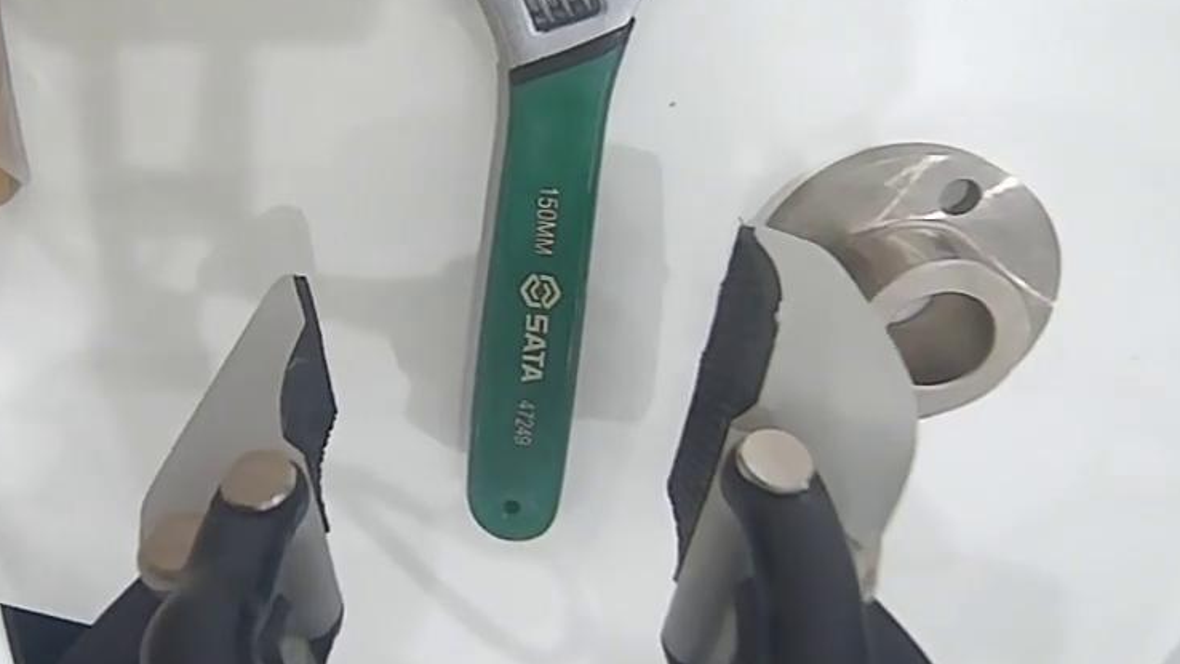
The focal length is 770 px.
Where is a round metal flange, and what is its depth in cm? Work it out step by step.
Location: (953, 253)
Edges: (856, 153), (1021, 358)
Apparent size = sqrt((1021 - 856)^2 + (358 - 153)^2) = 263 px
True size: about 4.5 cm
Distance = focal length * true size / apparent size = 770 * 4.5 / 263 = 13.2 cm
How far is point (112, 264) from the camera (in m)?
0.17
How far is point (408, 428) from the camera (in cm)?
17.6
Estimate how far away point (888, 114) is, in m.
0.13
